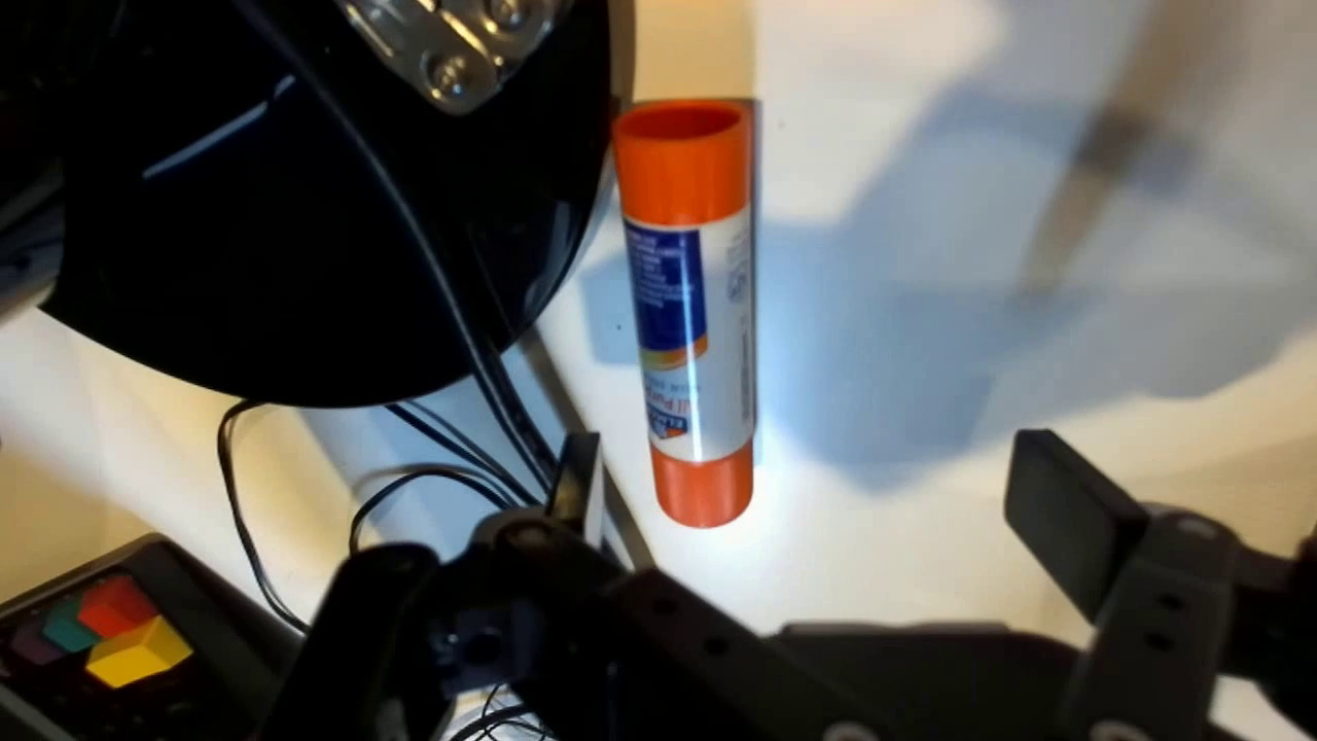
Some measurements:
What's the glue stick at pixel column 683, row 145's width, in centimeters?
2.5
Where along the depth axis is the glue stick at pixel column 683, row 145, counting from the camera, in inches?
5.3
